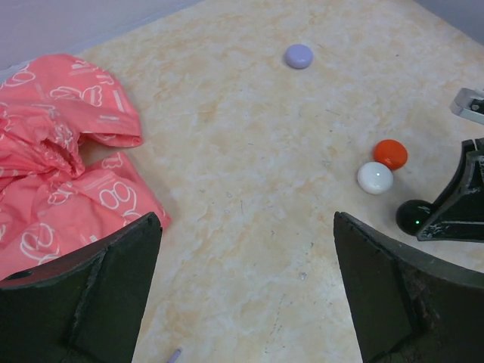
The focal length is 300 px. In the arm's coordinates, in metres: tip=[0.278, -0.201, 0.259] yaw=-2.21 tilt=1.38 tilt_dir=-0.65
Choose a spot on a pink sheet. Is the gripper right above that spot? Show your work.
Pink sheet: at (61, 204)
Where the gripper would land: (244, 295)
Error right in the image ≈ -0.201 m
Error up in the image ≈ 0.078 m
Image right, in the arm's axes = (cos(yaw), sin(yaw)) = (cos(-2.21), sin(-2.21)) = (-0.597, -0.803)
Image up, in the arm's axes = (-sin(yaw), cos(yaw)) = (0.803, -0.597)
Move = error right * image right + error up * image up = -0.201 * (-0.597, -0.803) + 0.078 * (0.803, -0.597) = (0.183, 0.115) m
Target = tip + move = (0.278, -0.201) + (0.183, 0.115) = (0.461, -0.086) m
Length of the move = sqrt(0.183^2 + 0.115^2) = 0.216 m
Lined up (within 0.02 m)? 0.216 >= 0.02, so no
